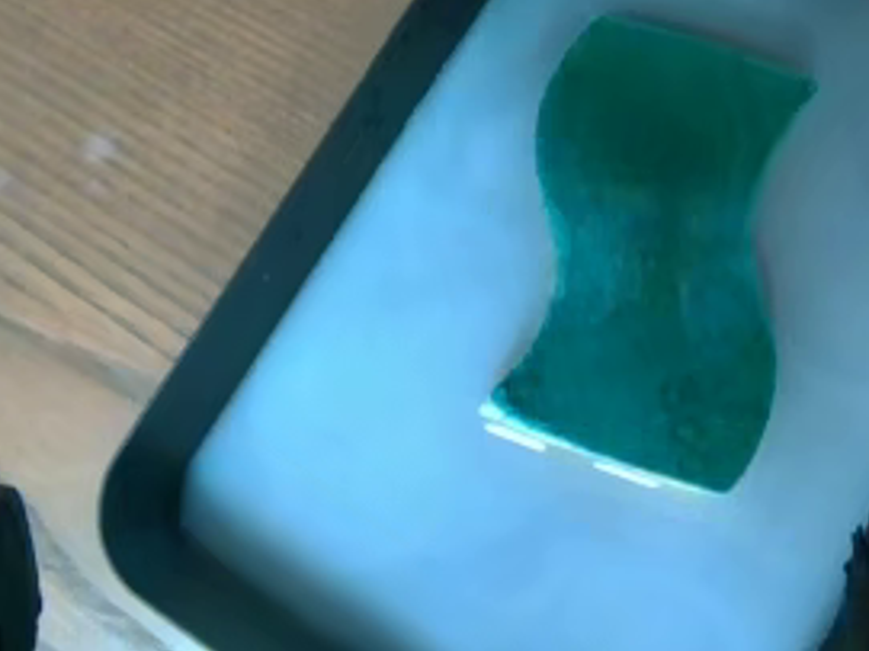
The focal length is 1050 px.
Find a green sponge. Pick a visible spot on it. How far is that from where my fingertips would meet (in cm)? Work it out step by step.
Where the fingertips would meet: at (435, 546), depth ~ 9.5 cm
Green sponge: at (639, 383), depth ~ 26.2 cm
Ahead = object depth - fingertip depth = 26.2 - 9.5 = 16.7 cm
Right of the fingertips ~ 5.0 cm
Down from the fingertips ~ 1.8 cm
Straight-line distance = sqrt(ahead**2 + right**2 + down**2) = sqrt(16.7**2 + 5.0**2 + 1.8**2) = 17.5 cm
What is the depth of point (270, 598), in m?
0.285
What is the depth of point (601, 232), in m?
0.274
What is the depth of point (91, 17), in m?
0.332
